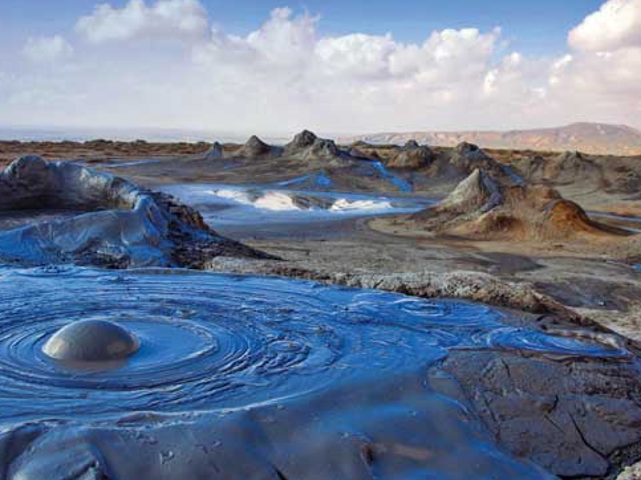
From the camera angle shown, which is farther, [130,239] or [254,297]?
[130,239]

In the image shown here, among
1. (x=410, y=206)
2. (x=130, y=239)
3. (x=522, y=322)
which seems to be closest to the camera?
(x=522, y=322)

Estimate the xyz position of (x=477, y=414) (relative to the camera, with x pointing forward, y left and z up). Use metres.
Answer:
(3.04, -0.80, -0.89)

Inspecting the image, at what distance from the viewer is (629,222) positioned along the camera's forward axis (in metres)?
19.6

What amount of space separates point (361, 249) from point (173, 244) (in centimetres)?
532

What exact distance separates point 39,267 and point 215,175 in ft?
75.2

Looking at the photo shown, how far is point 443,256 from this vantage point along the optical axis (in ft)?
39.0

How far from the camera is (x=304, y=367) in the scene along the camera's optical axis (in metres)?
3.48

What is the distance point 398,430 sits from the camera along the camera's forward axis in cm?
280

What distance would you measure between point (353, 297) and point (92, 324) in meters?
2.17

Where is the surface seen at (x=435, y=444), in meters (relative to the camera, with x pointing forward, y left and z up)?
(2.73, -0.53, -0.94)

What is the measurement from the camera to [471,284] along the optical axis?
17.0 feet

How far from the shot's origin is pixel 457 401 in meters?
3.14

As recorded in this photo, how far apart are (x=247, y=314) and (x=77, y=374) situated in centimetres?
141

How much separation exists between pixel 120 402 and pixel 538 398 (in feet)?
7.15

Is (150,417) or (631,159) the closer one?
(150,417)

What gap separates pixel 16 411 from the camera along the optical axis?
283cm

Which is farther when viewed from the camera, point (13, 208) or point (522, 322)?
point (13, 208)

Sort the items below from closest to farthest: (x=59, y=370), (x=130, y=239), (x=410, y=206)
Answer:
(x=59, y=370), (x=130, y=239), (x=410, y=206)

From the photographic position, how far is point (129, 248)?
697cm

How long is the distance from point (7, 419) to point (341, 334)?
2.09 meters

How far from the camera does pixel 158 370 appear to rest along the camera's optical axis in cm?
341

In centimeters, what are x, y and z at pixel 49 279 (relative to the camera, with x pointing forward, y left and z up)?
(529, 236, -34)
